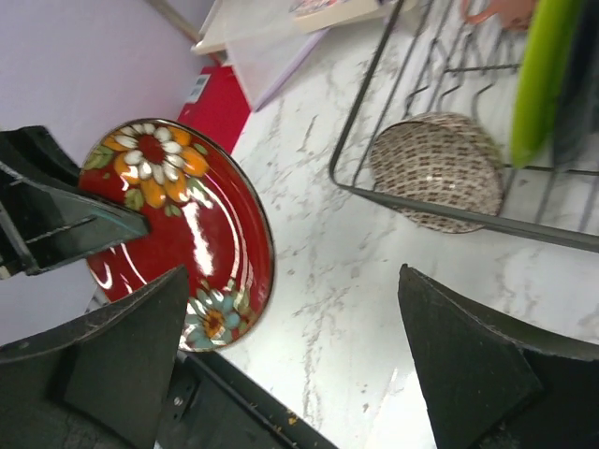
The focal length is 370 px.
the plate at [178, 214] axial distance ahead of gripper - 8 centimetres
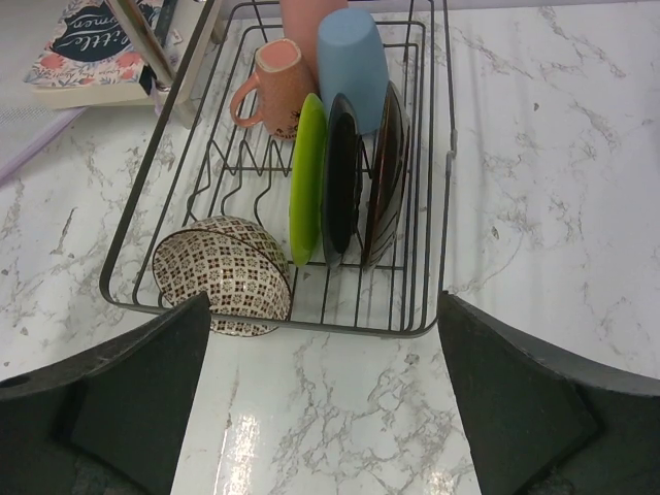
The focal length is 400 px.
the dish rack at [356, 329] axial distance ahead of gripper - 10 centimetres
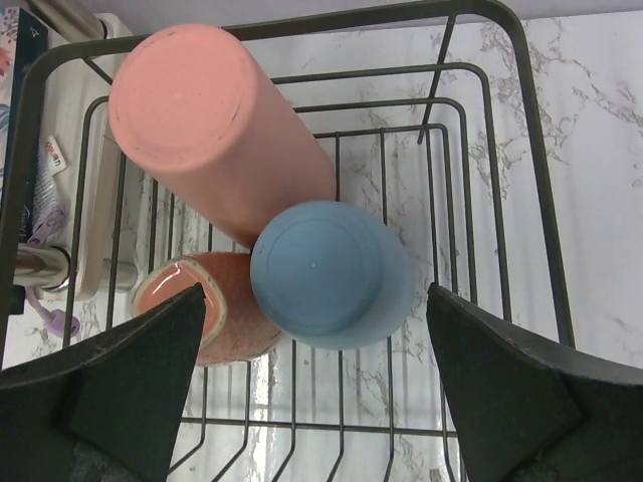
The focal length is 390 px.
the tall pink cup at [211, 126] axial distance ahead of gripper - 4 centimetres
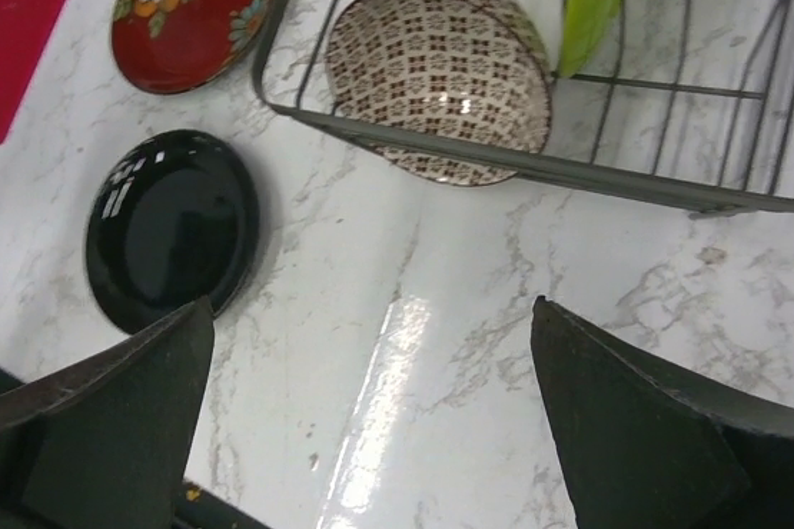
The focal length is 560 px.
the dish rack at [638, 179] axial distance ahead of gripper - 7 centimetres
